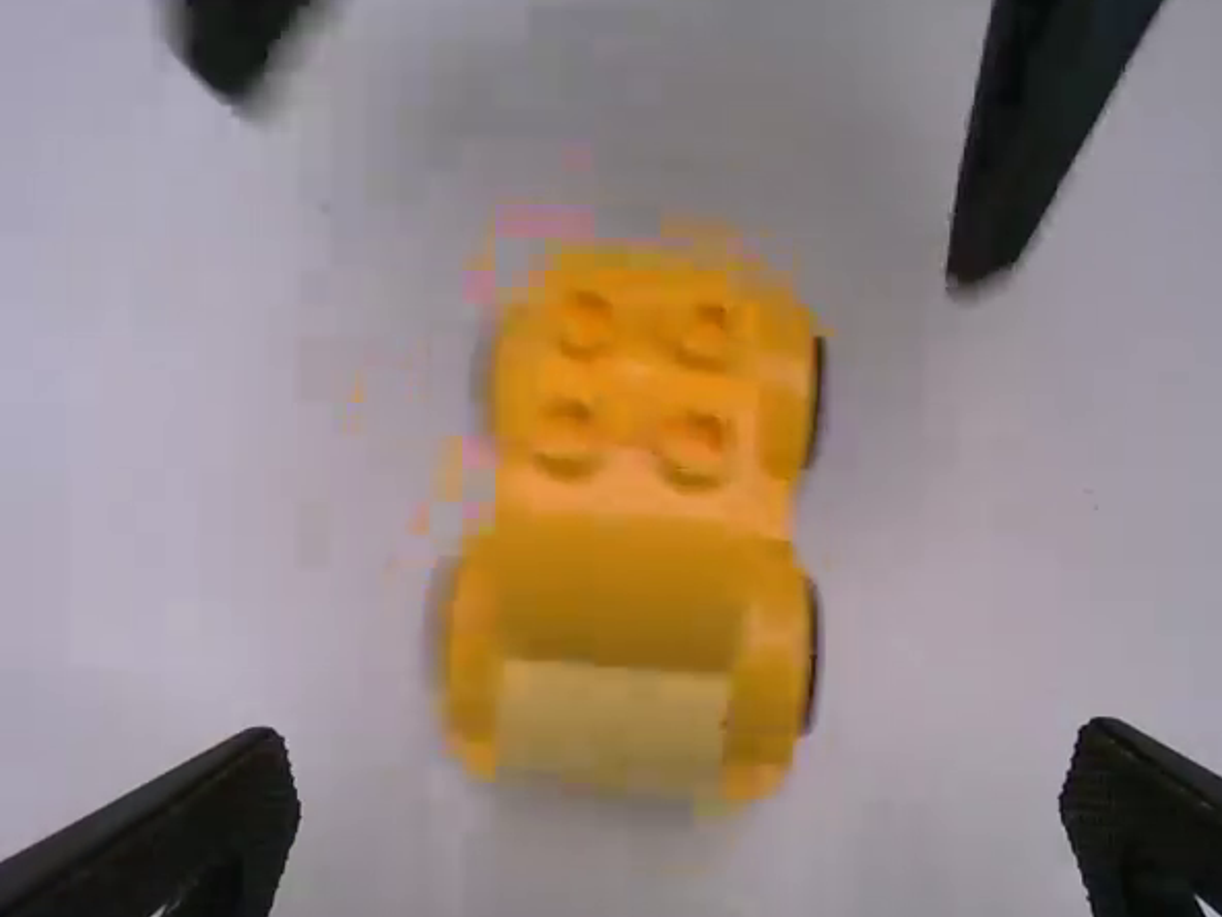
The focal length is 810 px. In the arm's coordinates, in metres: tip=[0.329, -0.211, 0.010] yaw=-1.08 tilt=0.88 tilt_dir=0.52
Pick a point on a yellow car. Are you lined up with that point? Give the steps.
Yellow car: pixel (630, 633)
Spot straight below the gripper: (686, 777)
Gap right in the picture: about -0.007 m
Gap up in the picture: about 0.017 m
Picture right, in the arm's axes = (cos(yaw), sin(yaw)) = (cos(-1.08), sin(-1.08)) = (0.471, -0.882)
Picture up, in the arm's axes = (-sin(yaw), cos(yaw)) = (0.882, 0.471)
Move = gap right * picture right + gap up * picture up = -0.007 * (0.471, -0.882) + 0.017 * (0.882, 0.471) = (0.012, 0.014) m
Goal = tip + move = (0.329, -0.211) + (0.012, 0.014) = (0.341, -0.197) m
Length of the move = sqrt(0.012^2 + 0.014^2) = 0.018 m
Lined up (within 0.02 m)? 0.018 < 0.02, so yes
